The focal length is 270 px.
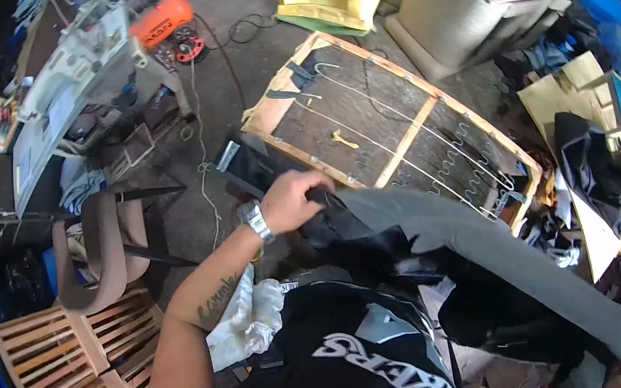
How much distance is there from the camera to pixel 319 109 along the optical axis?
4.497 feet

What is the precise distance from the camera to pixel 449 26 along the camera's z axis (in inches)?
35.62

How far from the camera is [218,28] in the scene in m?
1.54

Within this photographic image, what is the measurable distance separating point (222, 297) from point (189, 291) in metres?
0.05

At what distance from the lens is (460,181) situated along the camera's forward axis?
1248 mm

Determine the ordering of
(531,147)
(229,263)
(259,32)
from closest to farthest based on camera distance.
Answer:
(229,263) < (531,147) < (259,32)

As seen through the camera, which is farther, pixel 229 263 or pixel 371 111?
pixel 371 111

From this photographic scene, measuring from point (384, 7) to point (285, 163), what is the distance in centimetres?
118.9

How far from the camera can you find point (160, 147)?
148.1 centimetres

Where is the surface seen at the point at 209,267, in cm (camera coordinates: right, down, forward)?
(-14.3, 10.0, 34.7)

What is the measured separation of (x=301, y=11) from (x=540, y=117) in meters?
1.40

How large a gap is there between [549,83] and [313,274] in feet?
4.21

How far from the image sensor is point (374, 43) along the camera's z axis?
4.752ft

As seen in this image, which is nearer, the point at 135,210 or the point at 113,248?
the point at 113,248

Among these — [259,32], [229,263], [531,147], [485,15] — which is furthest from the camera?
[259,32]

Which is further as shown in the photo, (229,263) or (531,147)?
(531,147)

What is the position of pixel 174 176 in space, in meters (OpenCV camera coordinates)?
(-0.801, -0.118, 1.429)

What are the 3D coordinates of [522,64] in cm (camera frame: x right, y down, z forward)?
(141.9, -95.5, 124.4)

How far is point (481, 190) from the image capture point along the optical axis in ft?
4.07

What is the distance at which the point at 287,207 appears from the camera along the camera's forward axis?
14.54 inches

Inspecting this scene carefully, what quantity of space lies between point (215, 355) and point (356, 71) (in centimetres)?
160.5

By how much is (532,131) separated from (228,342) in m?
1.88

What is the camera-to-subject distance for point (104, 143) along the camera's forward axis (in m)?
1.39
